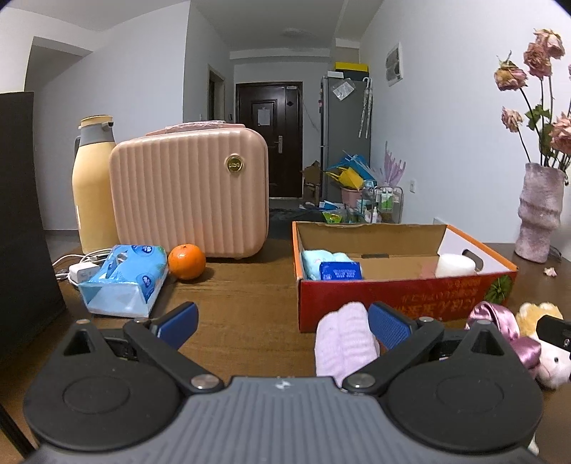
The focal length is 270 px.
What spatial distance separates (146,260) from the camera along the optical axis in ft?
1.16

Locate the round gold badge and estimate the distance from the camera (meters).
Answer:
(233,165), 0.421 meters

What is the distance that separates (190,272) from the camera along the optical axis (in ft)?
1.32

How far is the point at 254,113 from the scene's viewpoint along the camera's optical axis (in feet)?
14.40

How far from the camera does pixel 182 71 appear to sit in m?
2.19

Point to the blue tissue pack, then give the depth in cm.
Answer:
[123, 282], 29.0 cm

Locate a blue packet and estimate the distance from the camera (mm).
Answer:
(340, 270), 342 mm

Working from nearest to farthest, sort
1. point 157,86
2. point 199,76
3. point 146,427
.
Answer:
point 146,427 < point 157,86 < point 199,76

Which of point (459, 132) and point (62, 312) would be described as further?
point (459, 132)

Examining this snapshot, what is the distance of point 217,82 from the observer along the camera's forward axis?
3.55m

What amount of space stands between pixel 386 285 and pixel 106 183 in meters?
0.54

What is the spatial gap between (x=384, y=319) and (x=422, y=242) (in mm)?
445

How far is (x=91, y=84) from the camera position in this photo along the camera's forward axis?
2162 millimetres

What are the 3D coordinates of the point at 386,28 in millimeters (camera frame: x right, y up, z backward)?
(975, 2001, -1815)

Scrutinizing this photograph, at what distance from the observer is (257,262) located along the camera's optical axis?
0.49 meters

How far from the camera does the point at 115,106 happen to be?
2.28 metres

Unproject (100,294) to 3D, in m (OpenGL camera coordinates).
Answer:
(-0.245, -0.075, -0.289)

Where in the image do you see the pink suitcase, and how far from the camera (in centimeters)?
[188,197], 43.8 centimeters

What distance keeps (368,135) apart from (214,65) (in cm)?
231.4

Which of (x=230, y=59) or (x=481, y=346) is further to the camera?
(x=230, y=59)

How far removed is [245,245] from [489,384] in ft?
1.45
